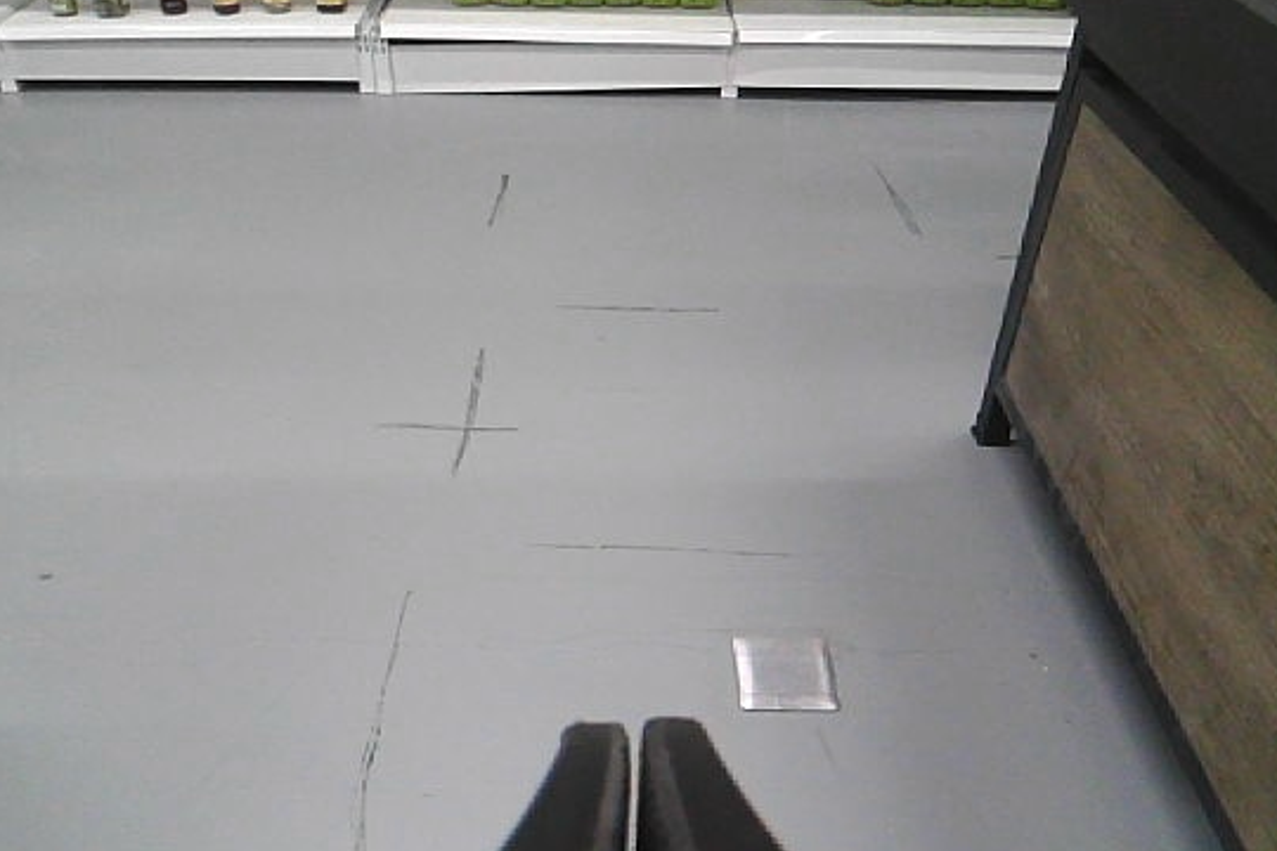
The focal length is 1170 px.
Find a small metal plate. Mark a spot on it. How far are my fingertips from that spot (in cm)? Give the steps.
Where the fingertips would meet: pixel (630, 804), depth ≈ 12.0 cm
Small metal plate: pixel (786, 672), depth ≈ 141.6 cm
Forward = object depth - fingertip depth = 141.6 - 12.0 = 129.6 cm
Right of the fingertips ≈ 19.0 cm
Down from the fingertips ≈ 16.4 cm
Straight-line distance = √(forward² + right² + down²) = √(129.6² + 19.0² + 16.4²) = 132.0 cm
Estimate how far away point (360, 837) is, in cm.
121.9
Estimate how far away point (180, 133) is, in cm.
285.9
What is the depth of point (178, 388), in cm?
191.3
